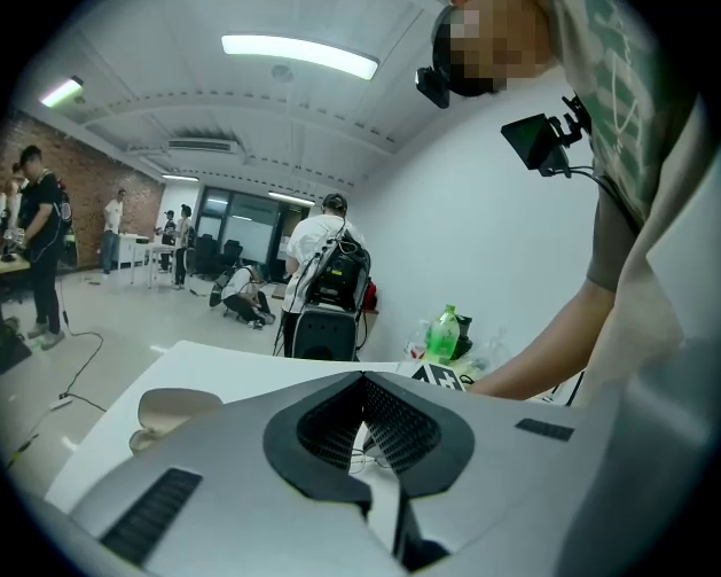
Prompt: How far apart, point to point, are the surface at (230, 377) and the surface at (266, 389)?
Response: 104 millimeters.

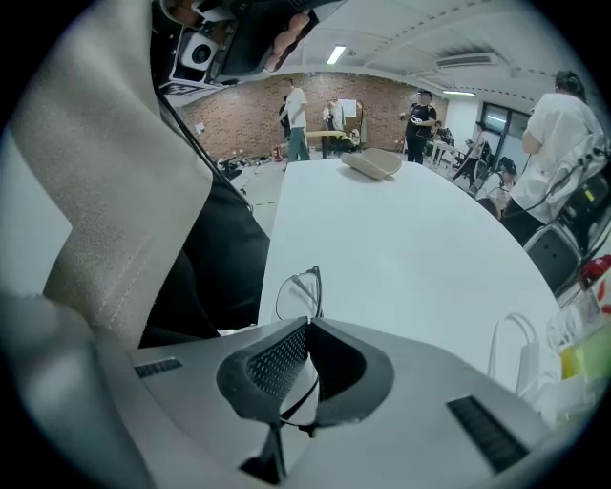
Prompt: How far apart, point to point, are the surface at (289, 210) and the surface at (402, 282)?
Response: 229 millimeters.

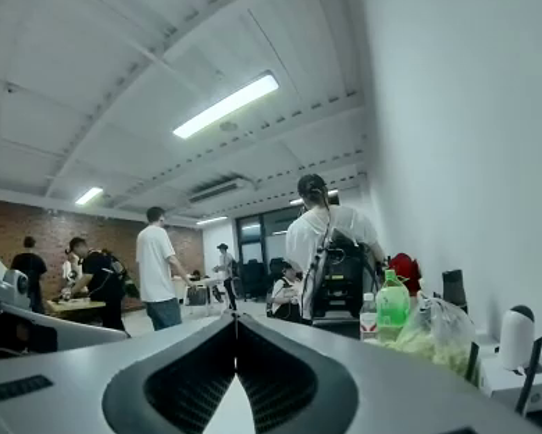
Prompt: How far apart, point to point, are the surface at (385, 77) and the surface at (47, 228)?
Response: 5759 millimeters.

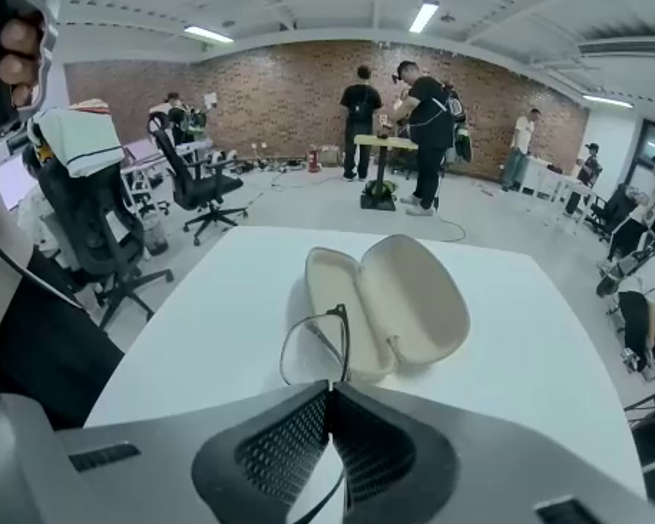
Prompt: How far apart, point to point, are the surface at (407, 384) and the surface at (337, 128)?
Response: 4772 millimeters.

